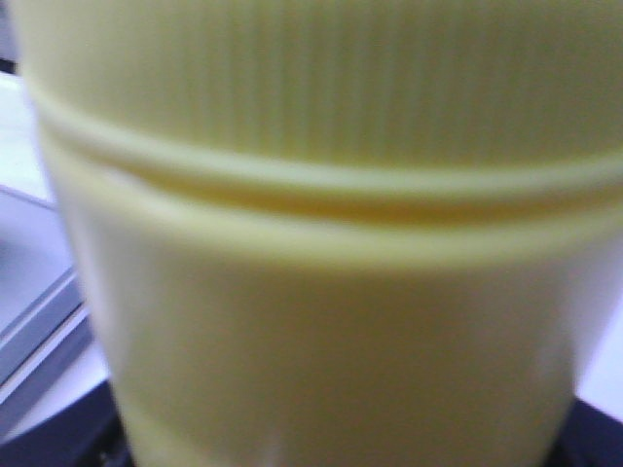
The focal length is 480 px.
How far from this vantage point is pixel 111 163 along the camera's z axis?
0.07 metres

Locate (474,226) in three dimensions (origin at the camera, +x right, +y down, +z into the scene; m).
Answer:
(0.020, 0.000, 0.060)

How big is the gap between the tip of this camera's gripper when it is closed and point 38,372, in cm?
14.6

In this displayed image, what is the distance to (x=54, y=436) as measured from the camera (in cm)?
6.9

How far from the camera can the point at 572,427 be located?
0.07 m

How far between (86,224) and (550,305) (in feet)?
0.22

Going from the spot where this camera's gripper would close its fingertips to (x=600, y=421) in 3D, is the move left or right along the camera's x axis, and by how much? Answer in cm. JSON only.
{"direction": "right", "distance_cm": 4.1}

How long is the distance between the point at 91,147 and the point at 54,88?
11mm

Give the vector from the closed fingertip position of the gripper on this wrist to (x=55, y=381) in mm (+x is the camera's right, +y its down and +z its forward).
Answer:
(-115, 38, 95)

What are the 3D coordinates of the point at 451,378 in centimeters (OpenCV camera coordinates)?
(2.1, 2.4, 7.3)

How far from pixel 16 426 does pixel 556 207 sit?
0.22 m

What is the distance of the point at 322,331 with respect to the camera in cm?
5.0

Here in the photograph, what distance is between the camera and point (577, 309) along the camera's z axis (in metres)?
0.08

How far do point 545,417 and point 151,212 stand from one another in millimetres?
64

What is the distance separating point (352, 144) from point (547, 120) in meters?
0.02

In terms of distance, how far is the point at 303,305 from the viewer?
5.0 cm

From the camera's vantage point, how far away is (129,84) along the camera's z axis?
2.53 inches

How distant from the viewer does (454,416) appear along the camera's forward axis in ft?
0.24

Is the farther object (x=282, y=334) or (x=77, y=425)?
(x=77, y=425)

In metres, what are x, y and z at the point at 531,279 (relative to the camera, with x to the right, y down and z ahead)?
(0.029, 0.007, 0.063)

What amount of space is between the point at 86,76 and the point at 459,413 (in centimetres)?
7.5

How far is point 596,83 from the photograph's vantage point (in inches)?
2.26

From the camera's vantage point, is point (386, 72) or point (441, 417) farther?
point (441, 417)

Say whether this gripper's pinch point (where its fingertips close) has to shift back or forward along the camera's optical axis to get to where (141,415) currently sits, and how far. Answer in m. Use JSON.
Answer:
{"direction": "back", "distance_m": 0.041}
